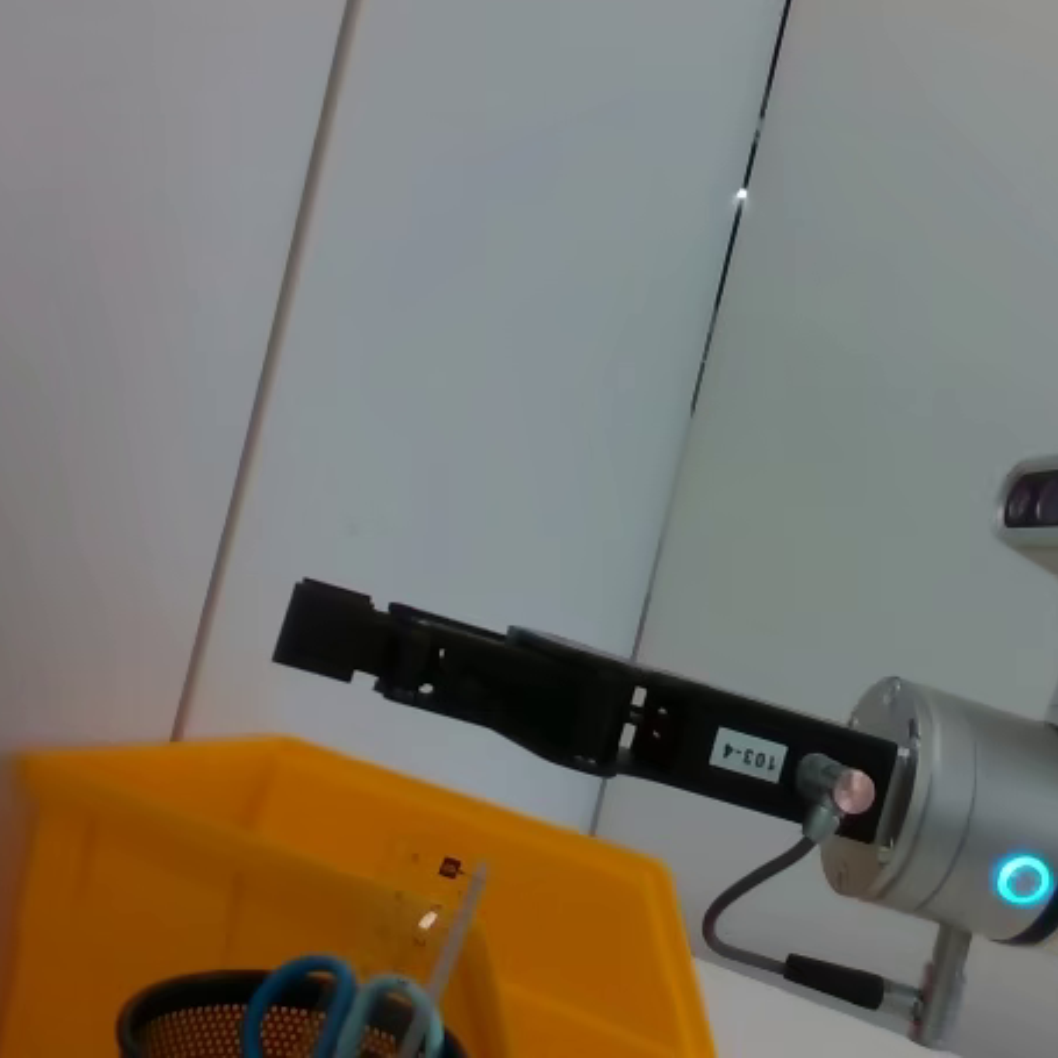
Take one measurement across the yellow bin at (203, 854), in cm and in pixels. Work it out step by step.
Actual span ≈ 22.2 cm
Opposite edges: (24, 897), (673, 897)
Span in pixels = 673 − 24 = 649 px
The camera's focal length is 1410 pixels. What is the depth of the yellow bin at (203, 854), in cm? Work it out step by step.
Depth = focal length × actual span ÷ span in pixels = 1410 × 22.2 ÷ 649 = 48.2 cm
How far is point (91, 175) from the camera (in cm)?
45.9
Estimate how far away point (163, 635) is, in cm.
53.3
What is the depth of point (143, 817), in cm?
45.2
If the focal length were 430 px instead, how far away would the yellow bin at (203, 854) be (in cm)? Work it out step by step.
Depth = focal length × actual span ÷ span in pixels = 430 × 22.2 ÷ 649 = 14.7 cm
